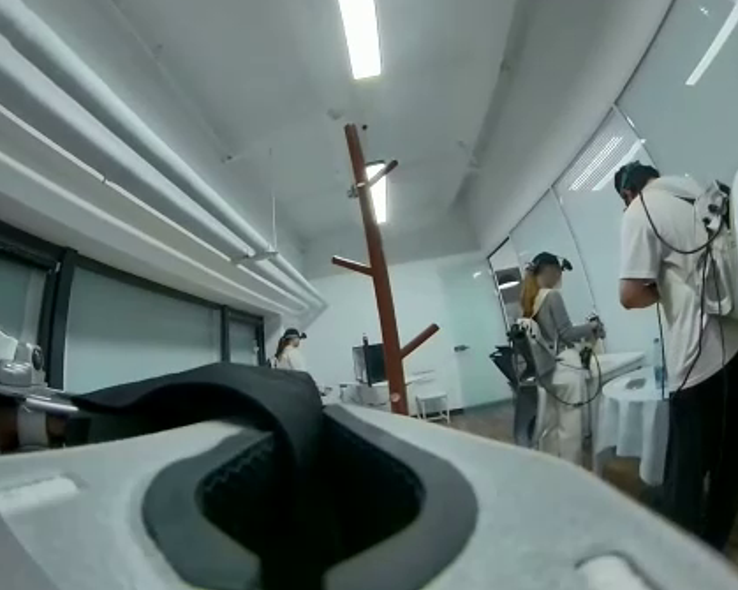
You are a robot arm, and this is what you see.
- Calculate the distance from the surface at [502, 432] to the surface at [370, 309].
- 2648 millimetres.
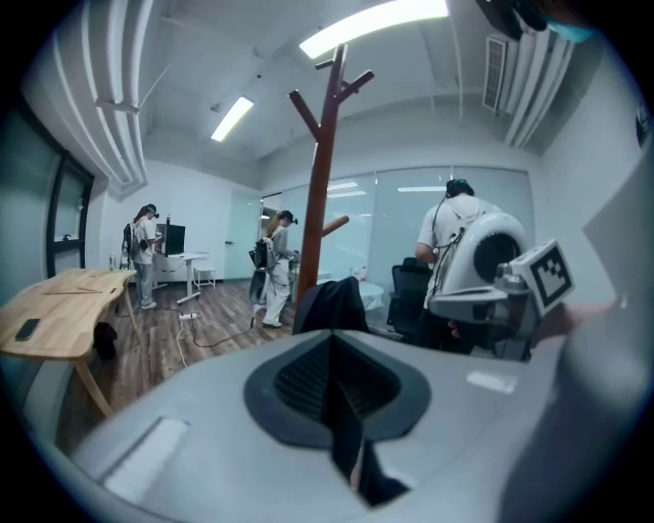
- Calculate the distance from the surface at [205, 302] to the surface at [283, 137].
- 3756 millimetres.
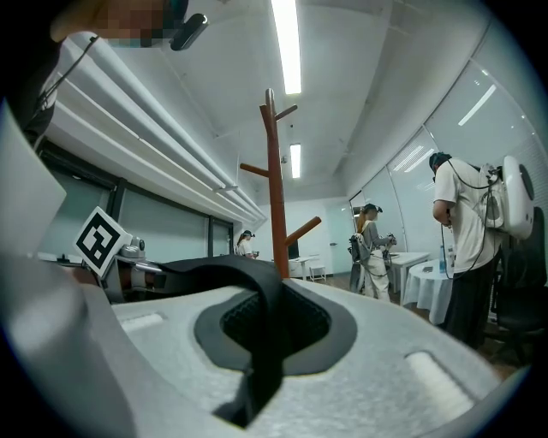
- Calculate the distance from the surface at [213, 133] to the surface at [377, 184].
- 3628 millimetres.
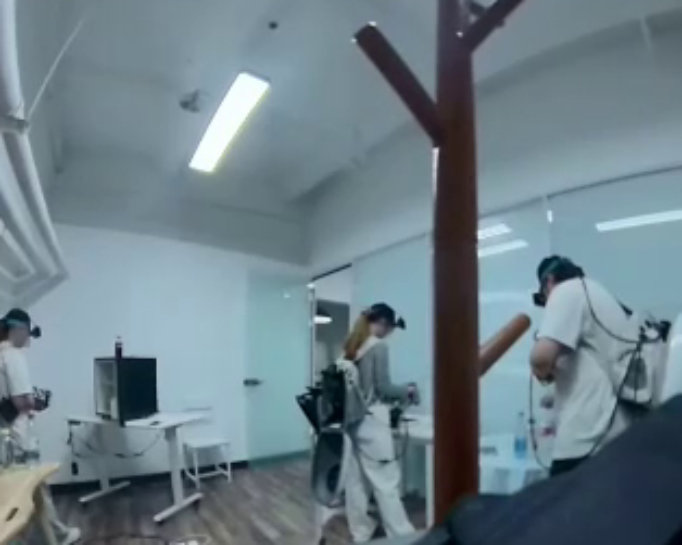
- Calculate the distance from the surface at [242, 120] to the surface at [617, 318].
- 2649 millimetres.
